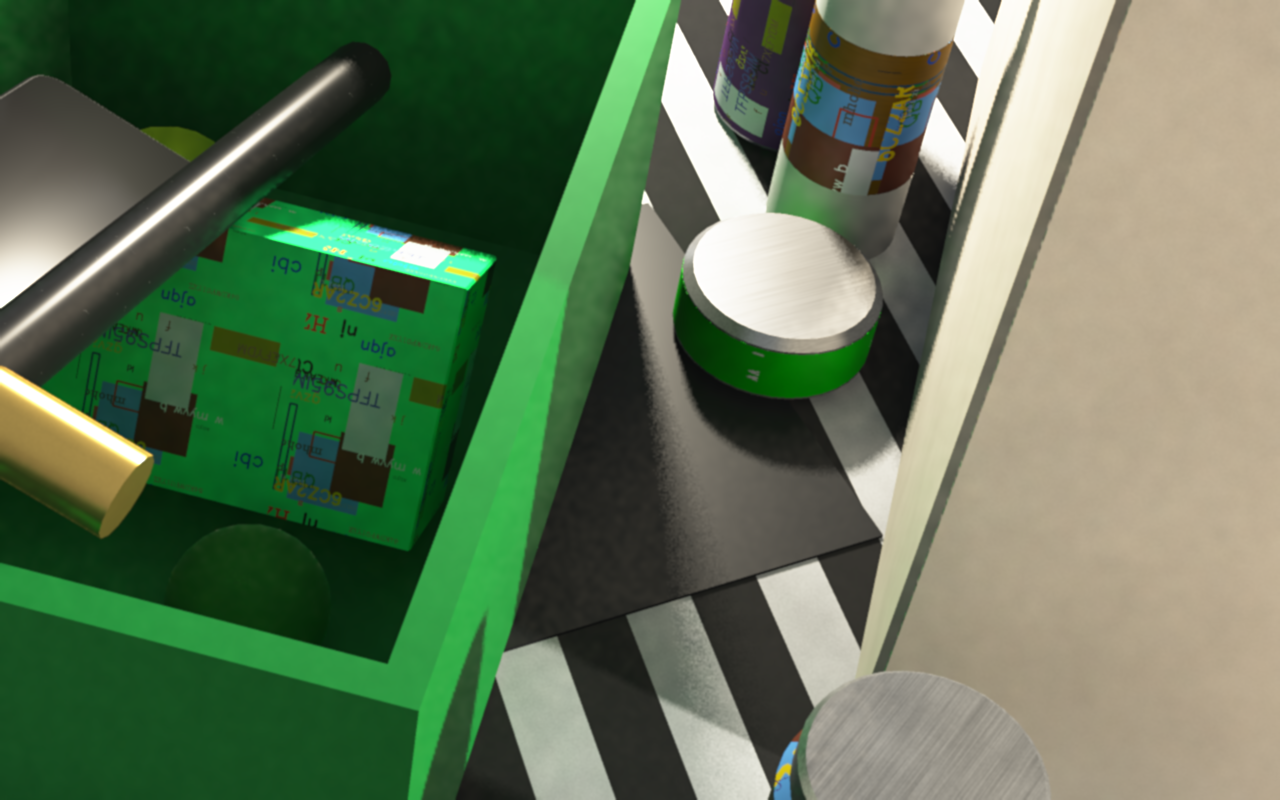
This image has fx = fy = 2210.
Input: depth of the can @ <777, 305> relative to the ball @ <254, 582>, how much more
Output: Depth-wise, the can @ <777, 305> exceeds the ball @ <254, 582> by 167 millimetres.
Input: depth of the surface at <410, 126> relative to the surface at <293, 626>, how much more
Output: Depth-wise, the surface at <410, 126> exceeds the surface at <293, 626> by 177 millimetres.
Input: depth of the surface at <885, 563> relative to the surface at <180, 258>, how much more
Output: Depth-wise, the surface at <885, 563> exceeds the surface at <180, 258> by 119 millimetres.
